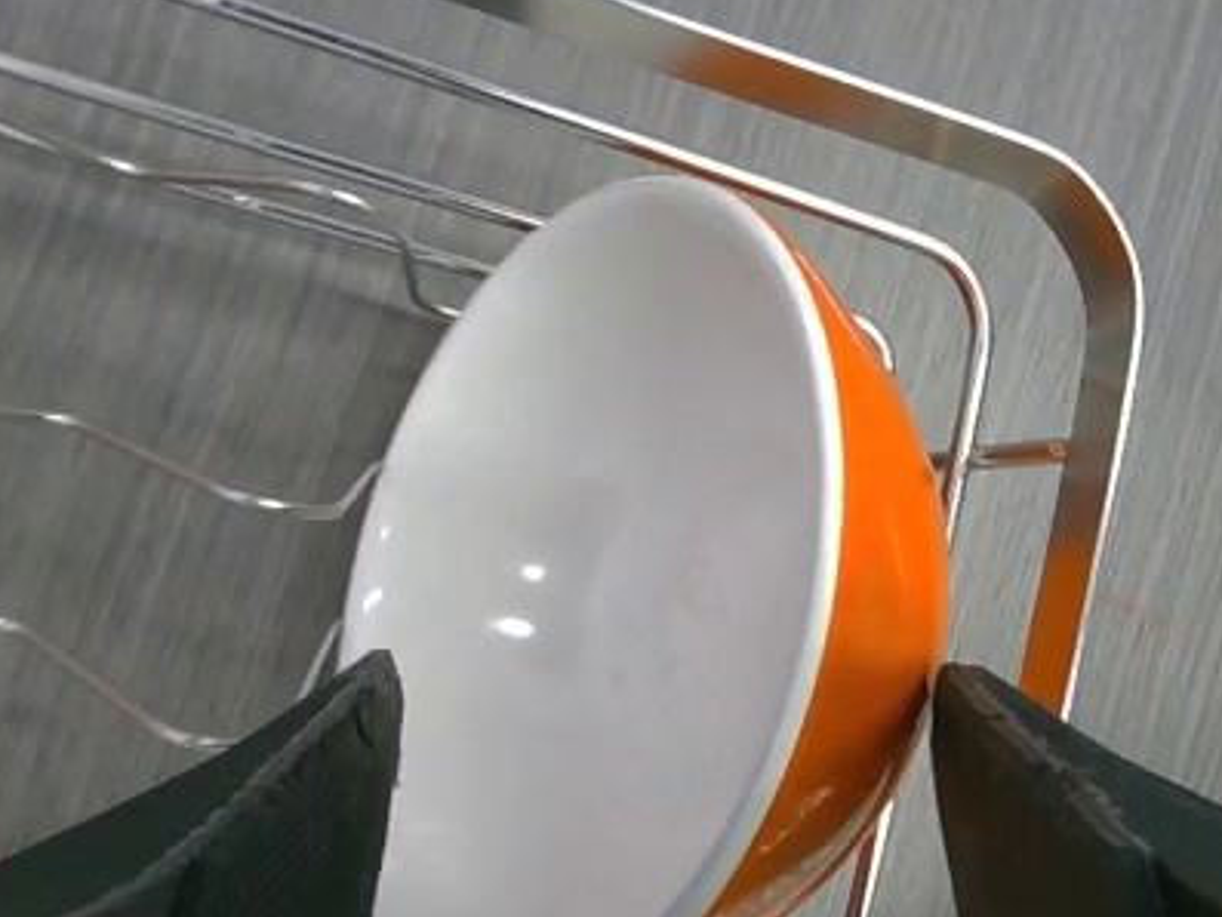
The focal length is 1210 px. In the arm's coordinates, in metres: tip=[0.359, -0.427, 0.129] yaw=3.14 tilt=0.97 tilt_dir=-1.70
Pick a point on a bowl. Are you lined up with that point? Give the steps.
Bowl: pixel (651, 570)
Going straight down, the gripper lands at: (643, 672)
Offset right in the picture ≈ 0.001 m
Offset up in the picture ≈ 0.015 m
Picture right, in the arm's axes = (cos(yaw), sin(yaw)) = (cos(3.14), sin(3.14)) = (-1.000, 0.002)
Picture up, in the arm's axes = (-sin(yaw), cos(yaw)) = (-0.002, -1.000)
Move = offset right · picture right + offset up · picture up = 0.001 · (-1.000, 0.002) + 0.015 · (-0.002, -1.000) = (-0.001, -0.015) m
Target = tip + move = (0.359, -0.427) + (-0.001, -0.015) = (0.358, -0.442) m
Distance to move = √((-0.001)² + (-0.015)²) = 0.015 m
Lined up (within 0.02 m)? 0.015 < 0.02, so yes
